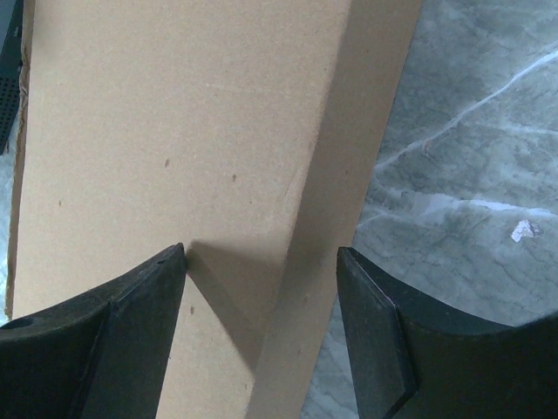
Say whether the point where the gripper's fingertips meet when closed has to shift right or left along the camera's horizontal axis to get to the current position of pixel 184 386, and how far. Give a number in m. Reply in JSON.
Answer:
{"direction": "left", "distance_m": 0.032}

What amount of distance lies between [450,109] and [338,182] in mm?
58

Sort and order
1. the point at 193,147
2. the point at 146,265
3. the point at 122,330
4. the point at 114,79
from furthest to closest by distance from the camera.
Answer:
the point at 114,79 > the point at 193,147 > the point at 146,265 > the point at 122,330

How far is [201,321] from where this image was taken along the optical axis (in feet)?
0.480

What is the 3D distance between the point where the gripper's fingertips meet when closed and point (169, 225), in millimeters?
39

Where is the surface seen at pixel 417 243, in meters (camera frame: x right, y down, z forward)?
(0.060, 0.014, 0.164)

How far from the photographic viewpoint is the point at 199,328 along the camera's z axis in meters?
0.147

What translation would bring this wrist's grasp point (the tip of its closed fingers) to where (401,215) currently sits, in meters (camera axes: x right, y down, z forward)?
(0.061, -0.015, 0.017)

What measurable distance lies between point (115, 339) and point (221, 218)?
0.201 ft

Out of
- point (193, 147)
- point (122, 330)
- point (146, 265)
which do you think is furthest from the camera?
point (193, 147)

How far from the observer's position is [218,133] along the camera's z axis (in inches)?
5.29

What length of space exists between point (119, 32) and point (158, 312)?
120 millimetres

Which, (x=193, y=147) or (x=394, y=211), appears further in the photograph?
(x=394, y=211)

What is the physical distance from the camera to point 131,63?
0.156 metres

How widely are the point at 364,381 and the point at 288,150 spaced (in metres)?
0.071

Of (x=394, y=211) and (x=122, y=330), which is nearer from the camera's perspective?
(x=122, y=330)

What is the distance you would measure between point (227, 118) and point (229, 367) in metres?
0.091

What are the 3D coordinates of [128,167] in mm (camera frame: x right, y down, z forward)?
(-65, -18, 163)

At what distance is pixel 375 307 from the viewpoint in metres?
0.091

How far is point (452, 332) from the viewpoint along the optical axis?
60 mm

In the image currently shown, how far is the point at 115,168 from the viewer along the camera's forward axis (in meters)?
0.168

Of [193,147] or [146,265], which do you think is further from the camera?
[193,147]

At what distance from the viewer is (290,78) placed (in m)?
0.118

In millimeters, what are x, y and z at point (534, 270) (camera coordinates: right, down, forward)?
(96, 23, 142)

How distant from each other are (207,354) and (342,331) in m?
0.071

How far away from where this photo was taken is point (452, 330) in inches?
2.55

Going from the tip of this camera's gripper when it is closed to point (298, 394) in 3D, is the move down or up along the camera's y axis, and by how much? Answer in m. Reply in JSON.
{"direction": "down", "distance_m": 0.073}
